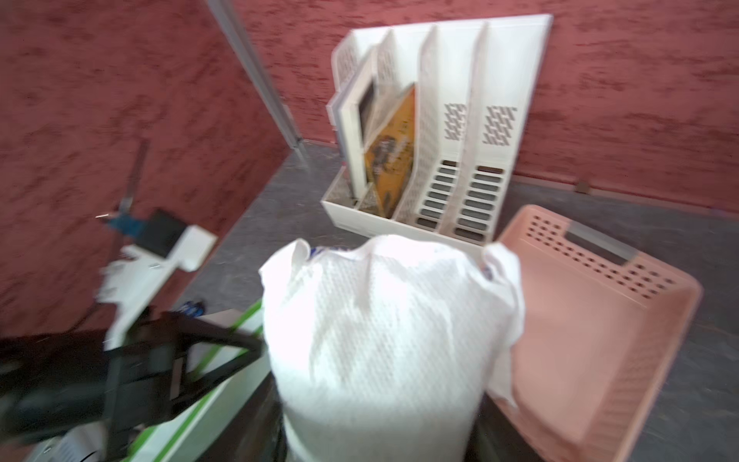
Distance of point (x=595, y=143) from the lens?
45.6 centimeters

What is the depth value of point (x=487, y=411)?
7.6 centimeters

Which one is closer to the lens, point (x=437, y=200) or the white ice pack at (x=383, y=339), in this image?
The white ice pack at (x=383, y=339)

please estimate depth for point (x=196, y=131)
61.9 centimeters

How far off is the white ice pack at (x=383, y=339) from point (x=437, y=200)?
54.0 centimeters

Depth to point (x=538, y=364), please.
37.8 centimeters

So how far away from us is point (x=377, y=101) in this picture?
42.2 centimeters

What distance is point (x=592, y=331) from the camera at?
38.0 centimeters

